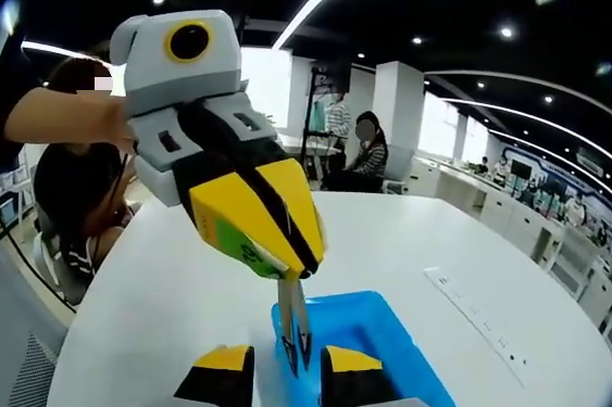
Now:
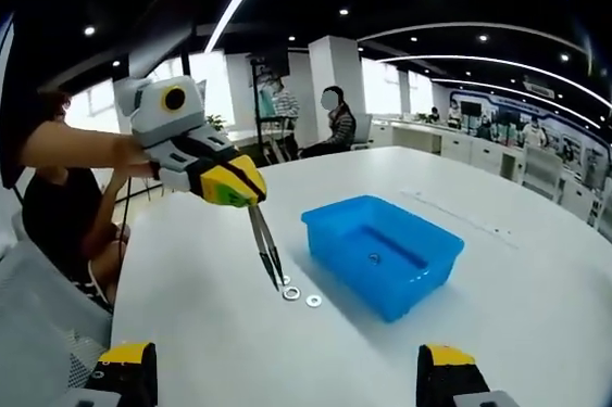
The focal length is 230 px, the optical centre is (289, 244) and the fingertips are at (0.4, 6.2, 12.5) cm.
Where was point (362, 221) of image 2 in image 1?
[356, 320]
